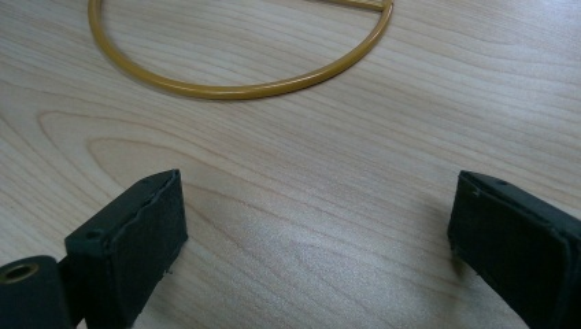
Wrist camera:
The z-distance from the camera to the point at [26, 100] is 15.9 centimeters.
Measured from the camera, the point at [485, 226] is 8.0 centimeters away.
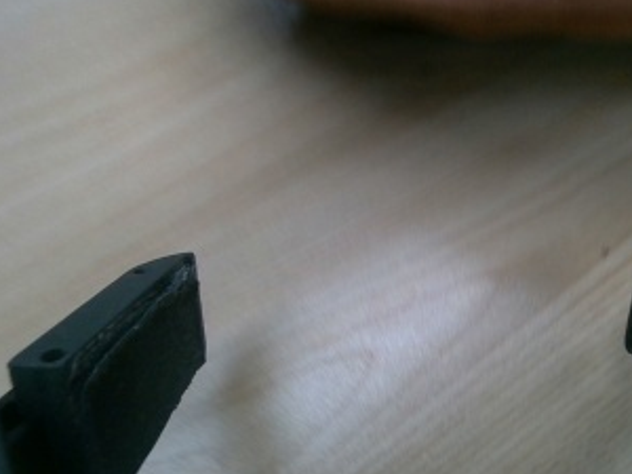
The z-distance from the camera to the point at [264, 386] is 13.9 centimeters.
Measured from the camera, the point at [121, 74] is 19.9 centimeters away.
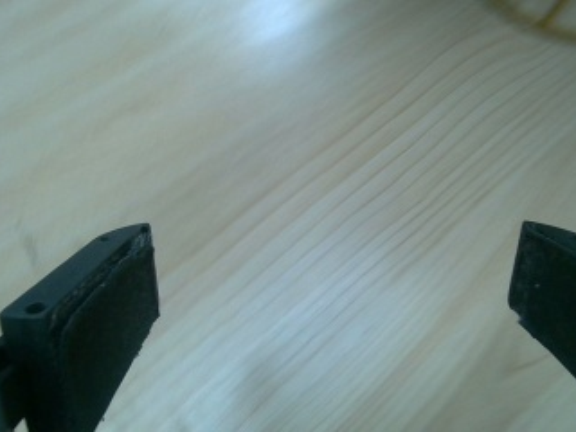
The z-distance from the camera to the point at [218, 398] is 18.7 centimeters.
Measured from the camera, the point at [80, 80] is 26.3 centimeters away.
